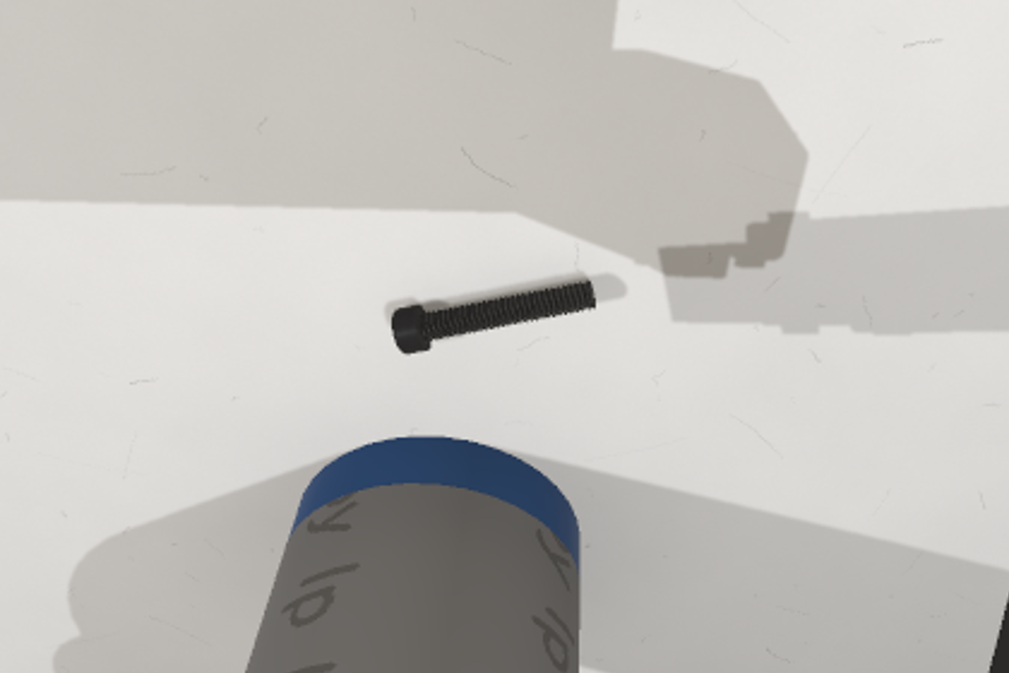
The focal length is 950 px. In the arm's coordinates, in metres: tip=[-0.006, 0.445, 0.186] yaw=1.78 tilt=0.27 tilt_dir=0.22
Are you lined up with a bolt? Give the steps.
Bolt: pixel (484, 313)
Going straight down, the gripper lands at: (526, 191)
Offset right in the image ≈ -0.009 m
Offset up in the image ≈ -0.023 m
Image right, in the arm's axes = (cos(yaw), sin(yaw)) = (cos(1.78), sin(1.78)) = (-0.208, 0.978)
Image up, in the arm's axes = (-sin(yaw), cos(yaw)) = (-0.978, -0.208)
Move = offset right · image right + offset up · image up = -0.009 · (-0.208, 0.978) + (-0.023) · (-0.978, -0.208) = (0.024, -0.004) m
Goal = tip + move = (-0.006, 0.445) + (0.024, -0.004) = (0.018, 0.441) m
Distance to move = √(0.024² + (-0.004)²) = 0.024 m
Lined up (within 0.02 m)? 0.024 ≥ 0.02, so no
